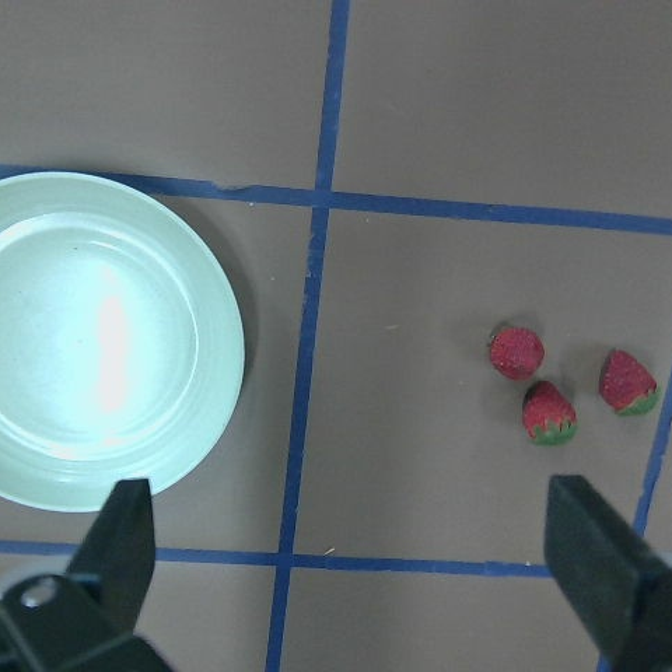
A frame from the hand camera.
Query: Estimate how far from the lens the red berry at column 515, row 349 is. Report lengths in millimetres. Answer in a sentence.
Result: That's 386mm.
Query: teleop here, will the red berry at column 515, row 349 fit between the pads at 10mm open? (Y/N)
Result: N
Query: What's the depth of the pale mint plate in this frame? Report lengths in millimetres. Answer in a sentence.
Result: It's roughly 391mm from the lens.
Query: What's the straight distance from the red berry at column 515, row 349 over to the pale mint plate at column 67, row 332? Report lengths in millimetres. Tell me briefly.
Result: Roughly 266mm in a straight line.
